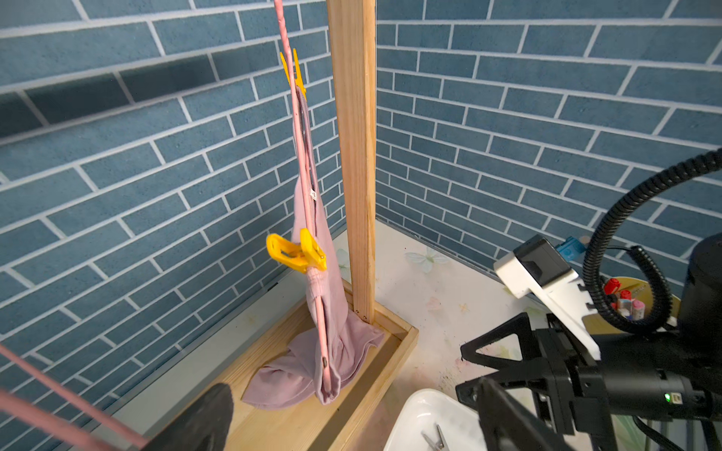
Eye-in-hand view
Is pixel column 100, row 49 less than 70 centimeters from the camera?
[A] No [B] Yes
[B] Yes
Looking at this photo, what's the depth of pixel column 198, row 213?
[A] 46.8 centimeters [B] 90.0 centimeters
[A] 46.8 centimeters
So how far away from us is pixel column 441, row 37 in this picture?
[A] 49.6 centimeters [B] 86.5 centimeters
[A] 49.6 centimeters
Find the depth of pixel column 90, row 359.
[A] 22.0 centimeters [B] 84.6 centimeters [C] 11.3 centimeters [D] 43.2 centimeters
[D] 43.2 centimeters
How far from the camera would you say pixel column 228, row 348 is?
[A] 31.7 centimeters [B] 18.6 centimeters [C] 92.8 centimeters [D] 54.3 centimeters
[D] 54.3 centimeters
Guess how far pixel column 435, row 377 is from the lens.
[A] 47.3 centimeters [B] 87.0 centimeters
[A] 47.3 centimeters
